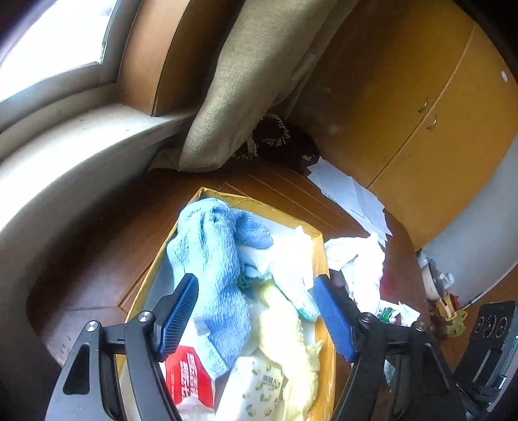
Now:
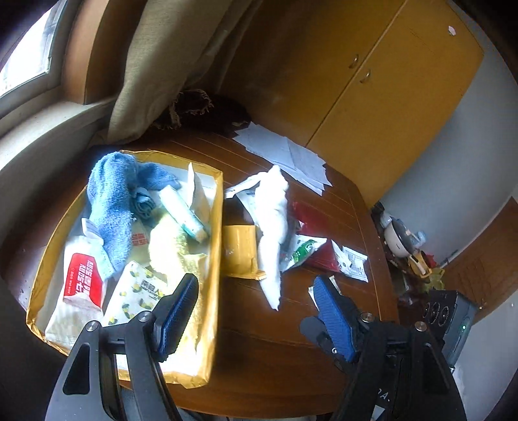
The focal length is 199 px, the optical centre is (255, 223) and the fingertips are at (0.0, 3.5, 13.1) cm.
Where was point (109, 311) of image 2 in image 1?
[223, 411]
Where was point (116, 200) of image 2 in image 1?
[227, 281]
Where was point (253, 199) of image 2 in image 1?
[351, 267]
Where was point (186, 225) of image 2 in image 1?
[305, 310]
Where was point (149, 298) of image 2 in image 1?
[268, 391]
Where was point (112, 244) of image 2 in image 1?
[222, 336]
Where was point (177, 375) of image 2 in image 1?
out of view
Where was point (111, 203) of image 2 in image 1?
[221, 286]
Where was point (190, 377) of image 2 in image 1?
out of view
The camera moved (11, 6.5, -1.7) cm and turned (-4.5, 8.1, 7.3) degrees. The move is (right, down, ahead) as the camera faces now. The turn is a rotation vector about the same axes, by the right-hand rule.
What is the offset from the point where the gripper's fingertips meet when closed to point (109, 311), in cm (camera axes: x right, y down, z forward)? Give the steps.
Match in image 1: (223, 411)
Lens distortion: too large to triangulate
Depth ~ 12.1 cm
Right of the camera ~ -12.3 cm
Down from the camera ~ 7.3 cm
Offset = (right, down, depth) - fingertips = (-12.3, 7.3, 12.1) - (0.0, 3.5, 13.1) = (-12.3, 3.8, -1.0) cm
Between the fingers? no
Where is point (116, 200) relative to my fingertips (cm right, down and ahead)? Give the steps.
Match in image 1: (227, 281)
Lens distortion: too large to triangulate
Depth ~ 17.5 cm
Right of the camera ~ -15.0 cm
Down from the camera ~ -2.5 cm
Offset = (right, down, depth) - fingertips = (-15.0, -2.5, 17.5) - (0.0, 3.5, 13.1) = (-15.0, -6.0, 4.4) cm
Between the fingers? no
